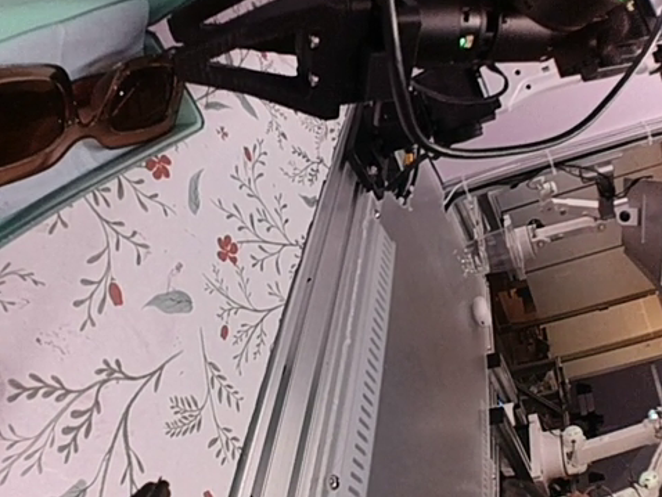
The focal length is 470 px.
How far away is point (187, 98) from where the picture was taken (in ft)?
0.783

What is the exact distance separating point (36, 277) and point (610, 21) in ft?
0.979

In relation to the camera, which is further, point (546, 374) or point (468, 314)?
point (546, 374)

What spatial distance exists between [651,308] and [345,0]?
16.864ft

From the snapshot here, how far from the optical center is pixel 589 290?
439.7 cm

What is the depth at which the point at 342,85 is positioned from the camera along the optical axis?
0.204 meters

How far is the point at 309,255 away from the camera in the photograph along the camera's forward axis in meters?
0.345

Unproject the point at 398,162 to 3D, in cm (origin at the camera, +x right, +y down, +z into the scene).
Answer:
(7.9, -10.1, 54.8)

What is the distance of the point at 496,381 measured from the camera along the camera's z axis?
0.775 meters

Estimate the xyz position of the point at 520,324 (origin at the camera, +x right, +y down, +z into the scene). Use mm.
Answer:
(2059, 816, 4820)

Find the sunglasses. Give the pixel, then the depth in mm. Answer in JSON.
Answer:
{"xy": [35, 119], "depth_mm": 149}

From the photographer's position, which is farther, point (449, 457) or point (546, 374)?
point (546, 374)

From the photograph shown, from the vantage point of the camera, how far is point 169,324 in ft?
0.696

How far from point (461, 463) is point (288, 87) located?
1.590 ft

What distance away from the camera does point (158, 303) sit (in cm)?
21.0

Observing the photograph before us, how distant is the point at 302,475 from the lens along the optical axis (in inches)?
10.16

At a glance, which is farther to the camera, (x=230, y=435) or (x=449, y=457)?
(x=449, y=457)

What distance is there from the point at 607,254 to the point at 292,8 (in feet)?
16.214
